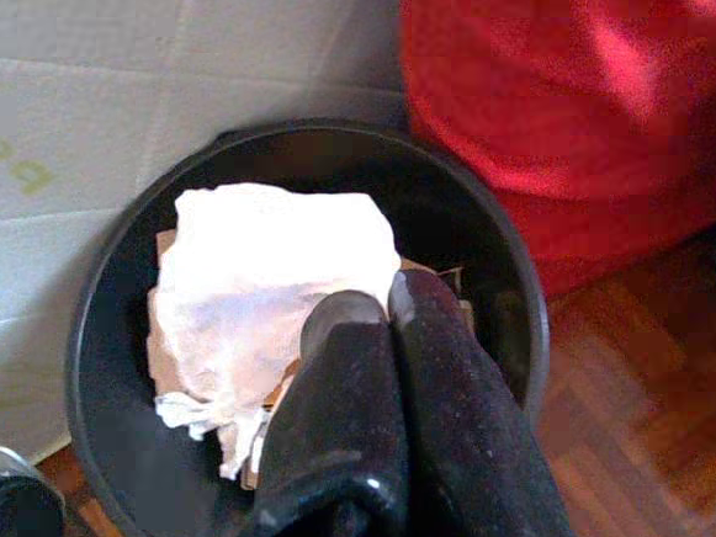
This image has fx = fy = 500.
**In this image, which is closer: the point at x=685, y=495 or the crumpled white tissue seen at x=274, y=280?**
The crumpled white tissue seen at x=274, y=280 is closest.

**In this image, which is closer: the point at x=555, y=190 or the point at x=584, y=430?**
The point at x=555, y=190 is closest.

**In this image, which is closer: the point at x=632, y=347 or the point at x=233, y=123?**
The point at x=233, y=123 is closest.

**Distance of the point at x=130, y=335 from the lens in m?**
It's about 0.349 meters away.

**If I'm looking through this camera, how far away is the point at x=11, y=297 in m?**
Approximately 0.357 meters.

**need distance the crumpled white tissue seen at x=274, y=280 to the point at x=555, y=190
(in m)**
I get 0.288 meters.

